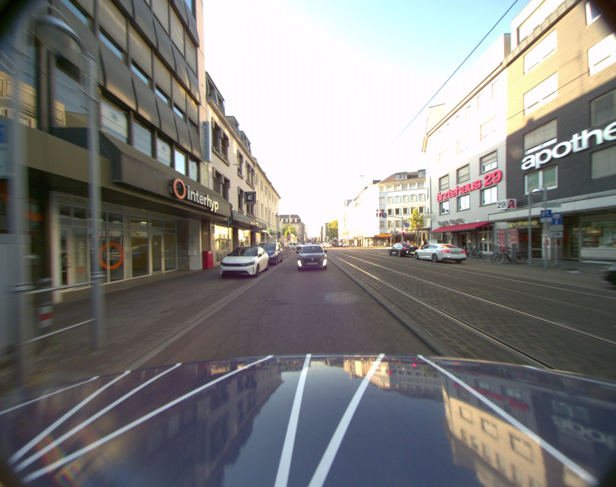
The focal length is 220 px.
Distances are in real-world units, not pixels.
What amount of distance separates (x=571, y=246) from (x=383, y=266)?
1426 centimetres

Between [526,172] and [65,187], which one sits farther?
[526,172]

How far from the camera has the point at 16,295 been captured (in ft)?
9.32

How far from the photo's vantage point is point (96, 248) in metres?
9.25

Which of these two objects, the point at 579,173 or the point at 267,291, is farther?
the point at 579,173

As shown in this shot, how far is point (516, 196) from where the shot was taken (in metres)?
17.2

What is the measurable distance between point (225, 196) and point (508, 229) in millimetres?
23602

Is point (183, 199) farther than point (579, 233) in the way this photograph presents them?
No

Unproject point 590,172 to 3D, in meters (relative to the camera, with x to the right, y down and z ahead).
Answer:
(16.46, -4.32, 12.67)

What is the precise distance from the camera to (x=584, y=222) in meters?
15.5

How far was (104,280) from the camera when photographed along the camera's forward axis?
858cm

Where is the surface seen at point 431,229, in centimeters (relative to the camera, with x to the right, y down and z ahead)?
(1675, -228, 2971)

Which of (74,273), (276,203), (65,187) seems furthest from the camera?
(276,203)

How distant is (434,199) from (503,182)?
411 inches

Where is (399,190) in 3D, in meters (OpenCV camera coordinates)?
(22.60, -13.97, 54.30)

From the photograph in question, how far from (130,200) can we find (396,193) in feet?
186

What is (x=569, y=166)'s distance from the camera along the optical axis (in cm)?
1369

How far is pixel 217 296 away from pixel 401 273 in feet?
26.9

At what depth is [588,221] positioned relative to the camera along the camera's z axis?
50.5 feet

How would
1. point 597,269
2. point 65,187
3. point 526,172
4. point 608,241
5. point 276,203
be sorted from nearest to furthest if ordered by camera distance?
point 65,187
point 597,269
point 608,241
point 526,172
point 276,203

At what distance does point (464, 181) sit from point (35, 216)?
1177 inches

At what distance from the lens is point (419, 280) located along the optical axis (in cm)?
859

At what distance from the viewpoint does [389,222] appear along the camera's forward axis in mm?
55629
